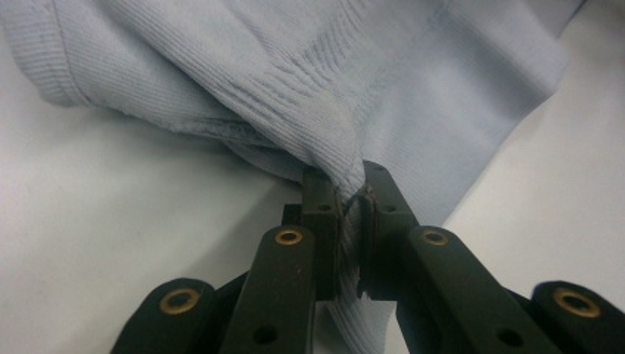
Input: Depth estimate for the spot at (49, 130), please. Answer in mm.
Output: 116
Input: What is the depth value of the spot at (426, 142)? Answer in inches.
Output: 5
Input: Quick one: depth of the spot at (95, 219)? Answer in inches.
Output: 4
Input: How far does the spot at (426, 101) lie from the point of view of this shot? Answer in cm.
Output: 15
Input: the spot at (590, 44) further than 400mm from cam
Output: no
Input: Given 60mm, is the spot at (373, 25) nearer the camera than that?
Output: no
